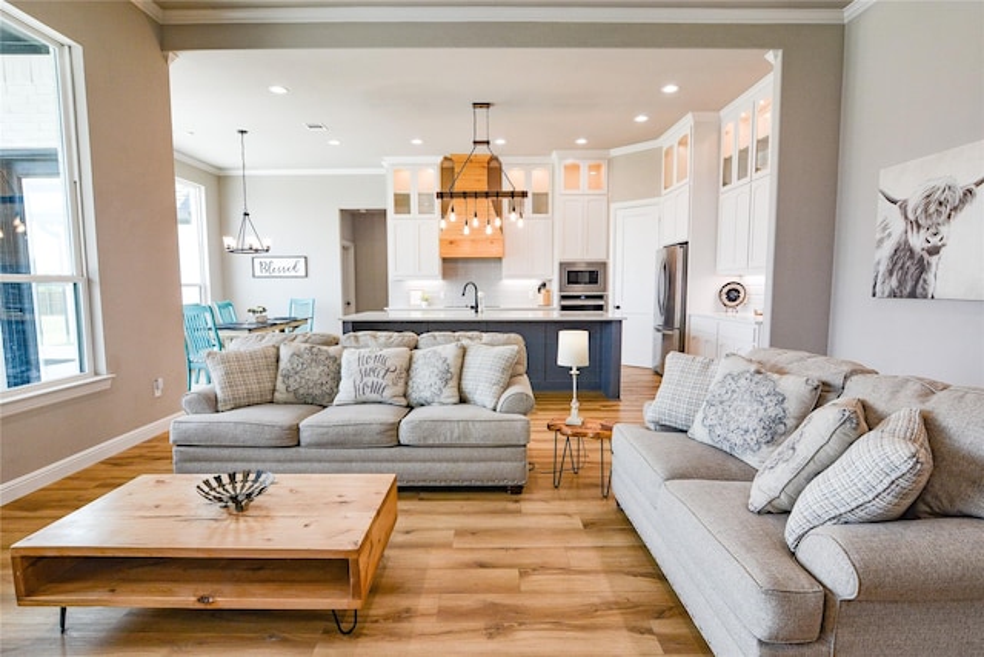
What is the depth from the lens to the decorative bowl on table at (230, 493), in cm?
193.9
